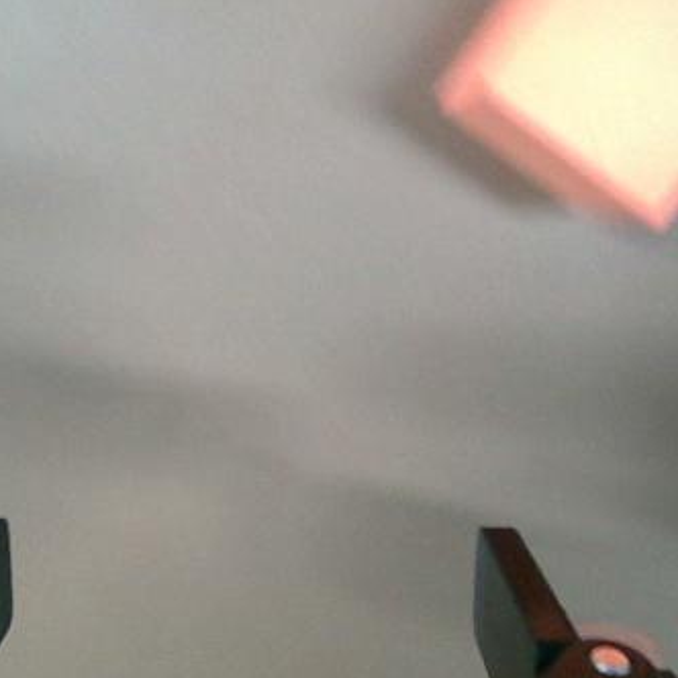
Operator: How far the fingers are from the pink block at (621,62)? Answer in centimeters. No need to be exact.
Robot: 15 cm.
